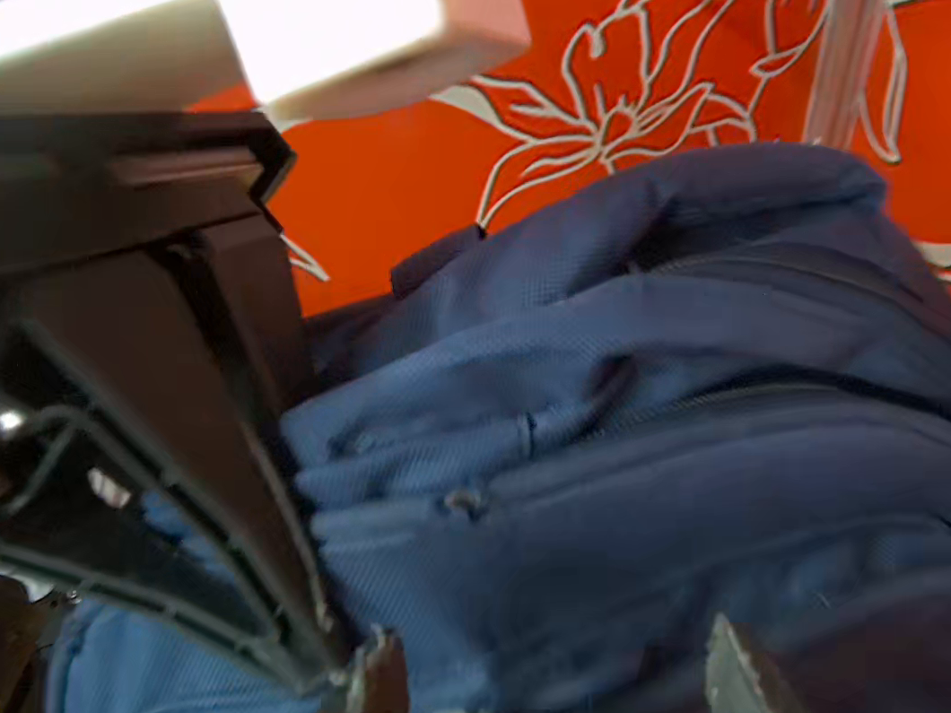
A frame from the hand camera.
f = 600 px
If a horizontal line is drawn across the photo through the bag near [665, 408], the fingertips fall below it.
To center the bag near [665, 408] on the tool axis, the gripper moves 2.2 cm to the right and 1.9 cm up.
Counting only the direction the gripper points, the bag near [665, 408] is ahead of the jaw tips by 3.5 cm.
